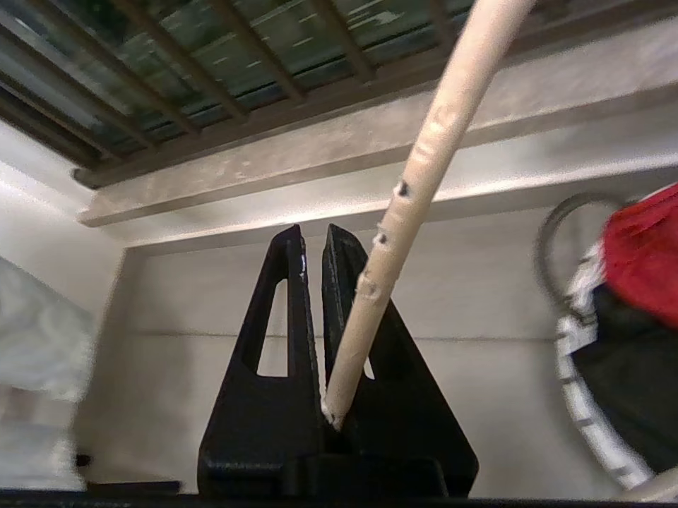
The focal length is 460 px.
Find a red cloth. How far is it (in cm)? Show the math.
Position in the image: (665, 231)
Endpoints: (663, 190), (663, 322)
Span in the image = 322 - 190 = 132 px
Actual span: about 12.5 cm
Depth = focal length * actual span / span in the image = 460 * 12.5 / 132 = 43.6 cm
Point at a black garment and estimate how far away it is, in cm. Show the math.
Position in the image: (650, 367)
Endpoints: (626, 442), (675, 329)
Span in the image = sqrt((675 - 626)^2 + (442 - 329)^2) = 123 px
Actual span: about 10.8 cm
Depth = focal length * actual span / span in the image = 460 * 10.8 / 123 = 40.4 cm
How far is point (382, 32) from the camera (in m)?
0.68
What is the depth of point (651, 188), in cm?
71.9
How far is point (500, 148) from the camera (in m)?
0.70
